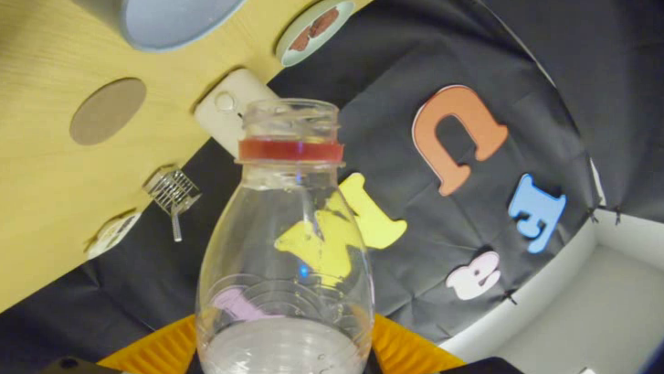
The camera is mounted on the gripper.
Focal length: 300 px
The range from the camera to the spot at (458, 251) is 99 cm.
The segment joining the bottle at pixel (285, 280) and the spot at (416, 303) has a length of 114 cm.
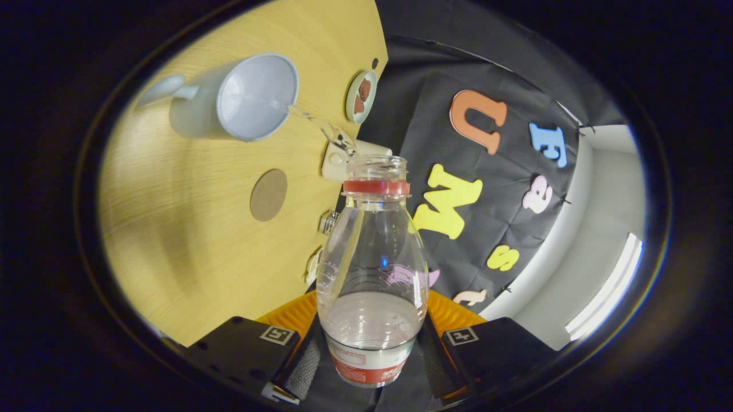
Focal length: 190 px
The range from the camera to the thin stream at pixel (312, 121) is 33 cm.
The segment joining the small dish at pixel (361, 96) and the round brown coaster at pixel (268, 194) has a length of 43 cm.
